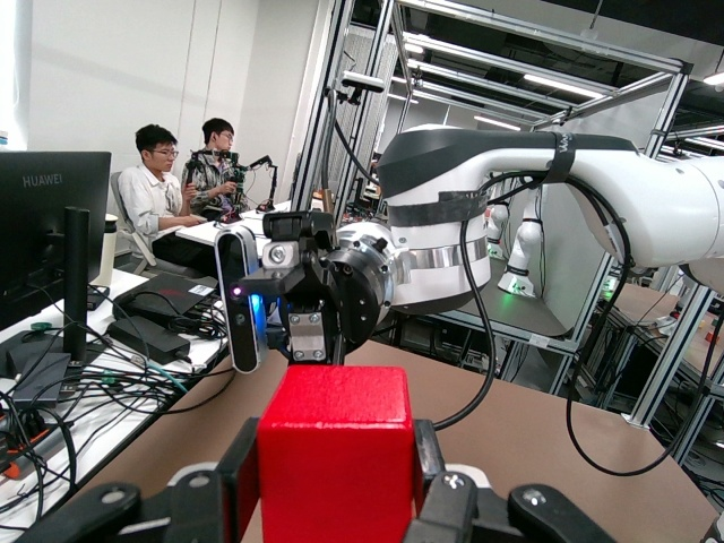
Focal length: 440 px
<question>What is the true 3D distance from the point at (413,183) to the point at (586,474)?</question>
<answer>958 mm.</answer>
<question>Please report the distance between the lens and the point at (445,255).</question>
<answer>419 mm.</answer>
<question>nearer the camera? the point at (416,291) or the block at (335,454)</question>
<answer>The block at (335,454).</answer>
<question>Calculate the distance from the point at (416,291) to the point at (445,255).</question>
<answer>45 mm.</answer>
<question>Of the point at (140,449) and the point at (586,474), which has the smaller depth?</question>
<answer>The point at (140,449).</answer>
